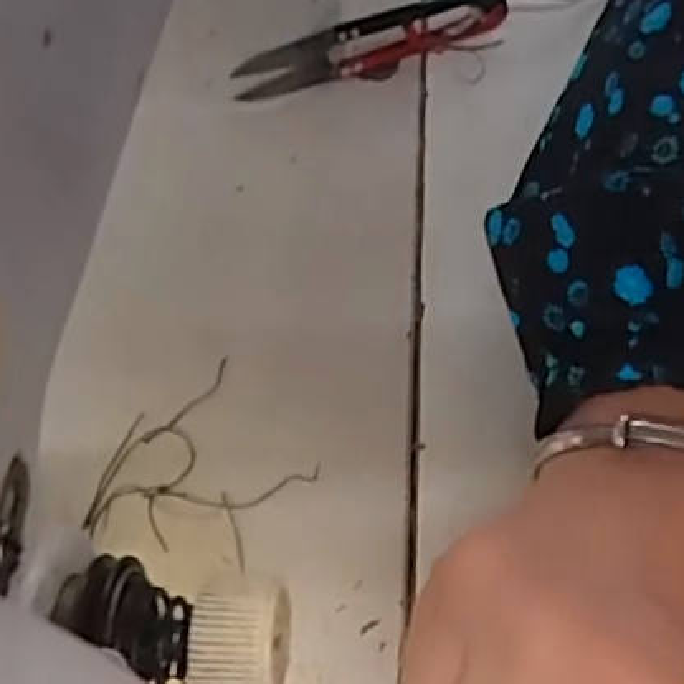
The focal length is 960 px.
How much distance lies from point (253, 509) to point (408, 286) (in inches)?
3.52

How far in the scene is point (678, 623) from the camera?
181 mm

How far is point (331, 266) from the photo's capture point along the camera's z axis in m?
0.32

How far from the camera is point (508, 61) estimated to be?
37.7 cm

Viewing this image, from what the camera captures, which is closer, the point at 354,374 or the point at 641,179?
the point at 641,179

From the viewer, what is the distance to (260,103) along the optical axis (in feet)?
1.16

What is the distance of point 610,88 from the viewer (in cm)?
28.4

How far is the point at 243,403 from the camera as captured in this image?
301 millimetres

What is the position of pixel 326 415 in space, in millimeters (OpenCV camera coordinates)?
(-5, 23, 297)

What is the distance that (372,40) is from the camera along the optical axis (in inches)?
14.04

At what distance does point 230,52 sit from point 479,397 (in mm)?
153

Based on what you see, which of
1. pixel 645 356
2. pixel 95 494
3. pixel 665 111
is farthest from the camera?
pixel 95 494

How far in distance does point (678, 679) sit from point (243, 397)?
166mm

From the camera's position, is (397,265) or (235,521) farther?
(397,265)

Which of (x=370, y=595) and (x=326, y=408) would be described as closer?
(x=370, y=595)

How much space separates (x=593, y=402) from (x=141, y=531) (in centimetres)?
14.0

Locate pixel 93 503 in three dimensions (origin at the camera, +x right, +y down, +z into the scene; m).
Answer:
(-0.076, 0.049, 0.293)

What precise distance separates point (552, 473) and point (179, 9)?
0.21 meters

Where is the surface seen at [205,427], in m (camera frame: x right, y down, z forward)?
(-0.042, 0.026, 0.298)

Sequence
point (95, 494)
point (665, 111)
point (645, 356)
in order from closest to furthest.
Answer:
point (645, 356), point (665, 111), point (95, 494)

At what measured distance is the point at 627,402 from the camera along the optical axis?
0.23m

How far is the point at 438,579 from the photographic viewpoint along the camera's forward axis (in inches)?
7.79

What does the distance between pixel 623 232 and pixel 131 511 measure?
16.4 centimetres
